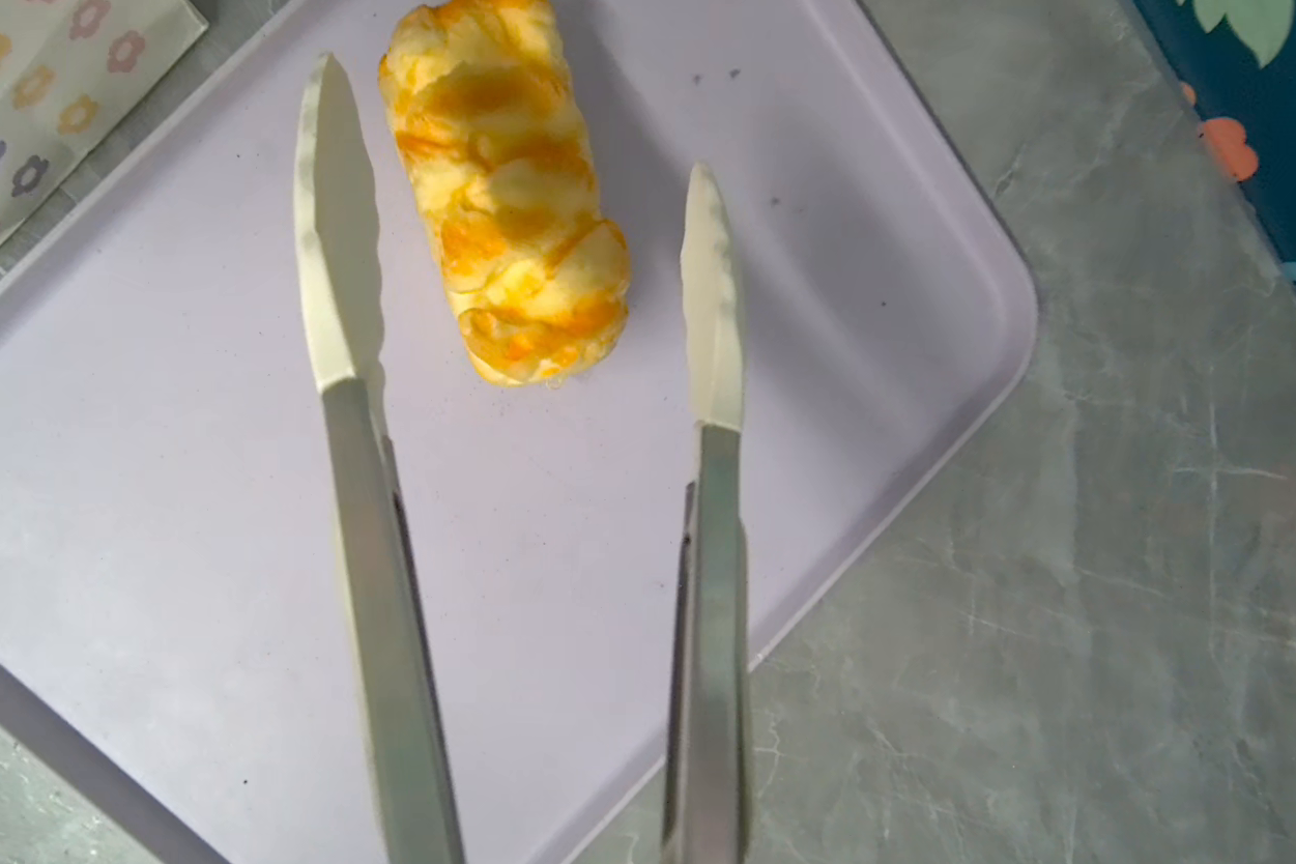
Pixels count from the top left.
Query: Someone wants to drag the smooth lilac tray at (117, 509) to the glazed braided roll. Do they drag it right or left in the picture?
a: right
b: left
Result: a
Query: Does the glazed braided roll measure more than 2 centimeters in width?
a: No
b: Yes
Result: b
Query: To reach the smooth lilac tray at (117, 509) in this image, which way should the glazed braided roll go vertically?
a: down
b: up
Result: a
